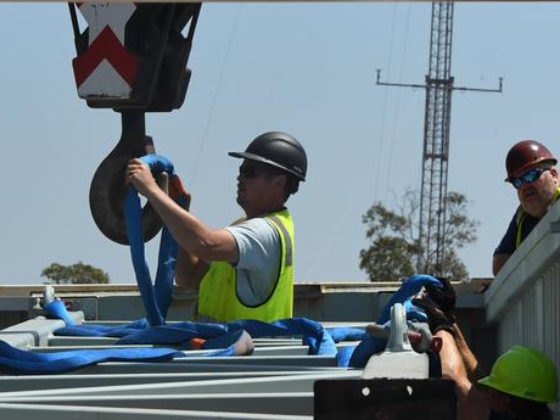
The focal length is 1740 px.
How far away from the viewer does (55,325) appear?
824 centimetres

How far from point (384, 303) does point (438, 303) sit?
2291 mm

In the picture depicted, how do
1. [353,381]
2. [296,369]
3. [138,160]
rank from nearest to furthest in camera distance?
1. [353,381]
2. [296,369]
3. [138,160]

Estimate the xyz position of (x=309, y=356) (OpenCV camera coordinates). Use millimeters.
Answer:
(116, 569, 6790)

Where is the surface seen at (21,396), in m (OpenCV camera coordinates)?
(-0.82, 0.59, 5.55)

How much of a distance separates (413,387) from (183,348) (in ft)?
11.5

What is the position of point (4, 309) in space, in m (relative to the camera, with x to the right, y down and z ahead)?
(-1.55, 0.56, 9.78)

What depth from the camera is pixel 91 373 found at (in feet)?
21.3

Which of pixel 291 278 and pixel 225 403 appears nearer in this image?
pixel 225 403

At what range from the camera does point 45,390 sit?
584 cm

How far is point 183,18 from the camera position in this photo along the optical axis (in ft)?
33.4

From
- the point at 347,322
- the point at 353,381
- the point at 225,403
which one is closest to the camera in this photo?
the point at 353,381

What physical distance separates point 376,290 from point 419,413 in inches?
248

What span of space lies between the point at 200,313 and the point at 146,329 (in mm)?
748

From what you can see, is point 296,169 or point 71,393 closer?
point 71,393

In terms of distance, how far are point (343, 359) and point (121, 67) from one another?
163 inches

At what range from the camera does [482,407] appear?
6.50 meters

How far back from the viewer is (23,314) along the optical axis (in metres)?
9.80

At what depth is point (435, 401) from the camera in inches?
153

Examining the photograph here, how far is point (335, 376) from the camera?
5657mm

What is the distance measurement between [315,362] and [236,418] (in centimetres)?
164

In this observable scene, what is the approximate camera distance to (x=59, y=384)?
6.01 meters

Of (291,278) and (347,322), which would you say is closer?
(291,278)
